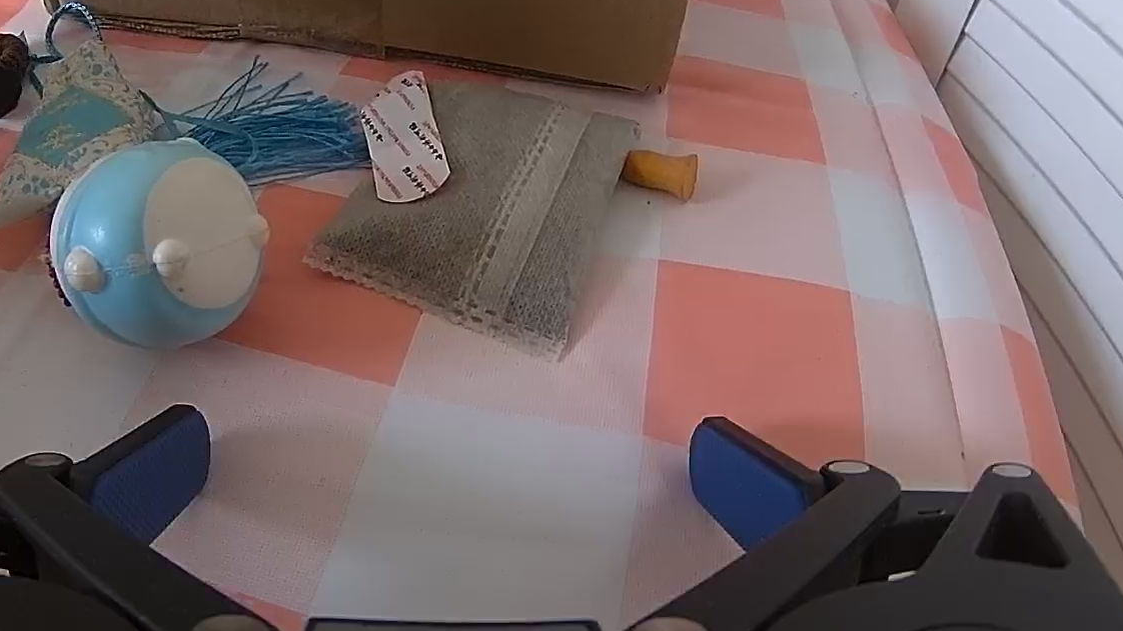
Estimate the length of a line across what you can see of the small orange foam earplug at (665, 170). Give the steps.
Real size: about 2.2 cm
Edge pixels: (626, 159), (696, 180)
Size in the image = sqrt((696 - 626)^2 + (180 - 159)^2) = 73 px
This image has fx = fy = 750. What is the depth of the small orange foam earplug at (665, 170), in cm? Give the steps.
Distance from the camera = focal length * real size / size in the image = 750 * 2.2 / 73 = 22.6 cm
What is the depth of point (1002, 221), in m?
0.301
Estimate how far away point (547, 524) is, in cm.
14.2
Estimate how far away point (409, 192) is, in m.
0.194
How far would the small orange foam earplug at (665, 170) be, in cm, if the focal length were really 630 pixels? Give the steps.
Distance from the camera = focal length * real size / size in the image = 630 * 2.2 / 73 = 19.0 cm
